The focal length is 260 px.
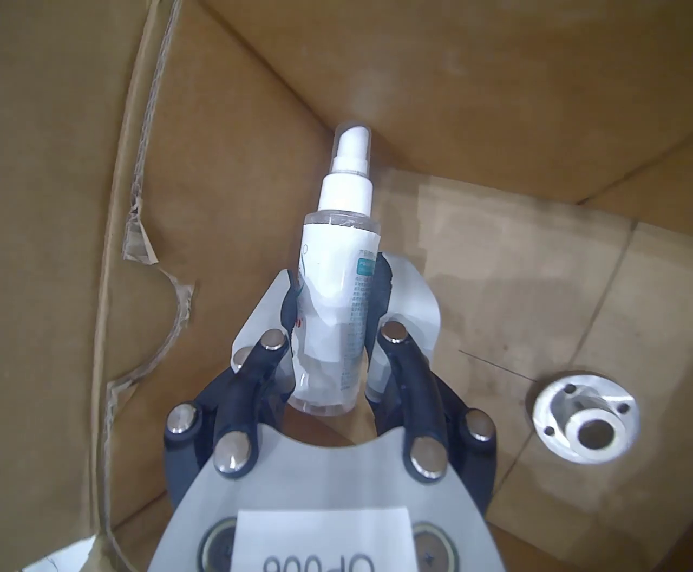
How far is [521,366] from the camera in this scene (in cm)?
15.9

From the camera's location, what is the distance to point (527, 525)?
159 mm

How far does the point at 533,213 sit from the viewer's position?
16.0 cm

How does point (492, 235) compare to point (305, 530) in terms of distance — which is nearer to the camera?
point (305, 530)

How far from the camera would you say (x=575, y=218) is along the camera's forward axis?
5.90 inches

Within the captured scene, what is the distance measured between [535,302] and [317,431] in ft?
0.642

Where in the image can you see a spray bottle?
[341, 242]

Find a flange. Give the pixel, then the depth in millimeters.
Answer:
(587, 420), 136 millimeters

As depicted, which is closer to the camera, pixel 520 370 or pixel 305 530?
pixel 305 530

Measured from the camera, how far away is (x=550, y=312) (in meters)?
0.154

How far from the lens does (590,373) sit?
0.145 meters

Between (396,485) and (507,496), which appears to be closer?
(396,485)

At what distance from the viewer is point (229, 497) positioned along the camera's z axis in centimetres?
5.4

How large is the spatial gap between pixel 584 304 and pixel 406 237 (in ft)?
0.391

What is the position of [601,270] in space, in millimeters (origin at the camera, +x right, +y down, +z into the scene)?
(158, -3, 143)

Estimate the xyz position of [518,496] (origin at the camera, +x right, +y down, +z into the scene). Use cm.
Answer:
(12.6, 15.3, 16.3)

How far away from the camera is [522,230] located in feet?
0.535

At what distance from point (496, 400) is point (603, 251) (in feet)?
0.374
